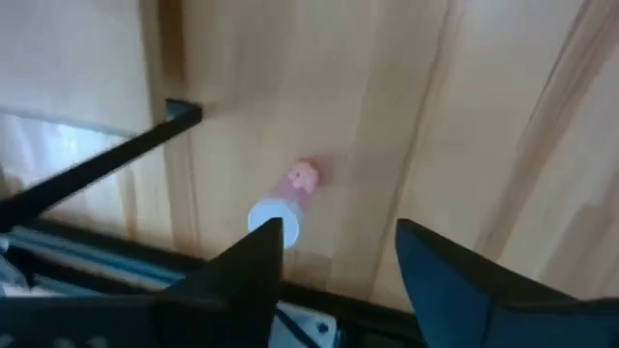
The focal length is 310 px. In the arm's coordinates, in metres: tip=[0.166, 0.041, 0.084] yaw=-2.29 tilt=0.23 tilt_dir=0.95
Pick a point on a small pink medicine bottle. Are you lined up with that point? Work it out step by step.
Small pink medicine bottle: pixel (288, 201)
Spot straight below the gripper: (363, 154)
Offset right in the picture ≈ -0.033 m
Offset up in the picture ≈ -0.010 m
Picture right, in the arm's axes = (cos(yaw), sin(yaw)) = (cos(-2.29), sin(-2.29)) = (-0.659, -0.752)
Picture up, in the arm's axes = (-sin(yaw), cos(yaw)) = (0.752, -0.659)
Move = offset right * picture right + offset up * picture up = -0.033 * (-0.659, -0.752) + (-0.010) * (0.752, -0.659) = (0.014, 0.031) m
Target = tip + move = (0.166, 0.041) + (0.014, 0.031) = (0.180, 0.072) m
Length of the move = sqrt(0.014^2 + 0.031^2) = 0.034 m
Lined up (within 0.02 m)? 0.034 >= 0.02, so no
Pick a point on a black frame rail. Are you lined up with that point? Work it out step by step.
Black frame rail: pixel (97, 169)
Spot straight below the gripper: (363, 154)
Offset right in the picture ≈ -0.100 m
Offset up in the picture ≈ 0.015 m (as if seen from straight overhead; perspective puts the point's pixel below the landing spot)
Picture right, in the arm's axes = (cos(yaw), sin(yaw)) = (cos(-2.29), sin(-2.29)) = (-0.659, -0.752)
Picture up, in the arm's axes = (-sin(yaw), cos(yaw)) = (0.752, -0.659)
Move = offset right * picture right + offset up * picture up = -0.100 * (-0.659, -0.752) + 0.015 * (0.752, -0.659) = (0.077, 0.065) m
Target = tip + move = (0.166, 0.041) + (0.077, 0.065) = (0.243, 0.106) m
Length of the move = sqrt(0.077^2 + 0.065^2) = 0.101 m
Lined up (within 0.02 m)? 0.101 >= 0.02, so no
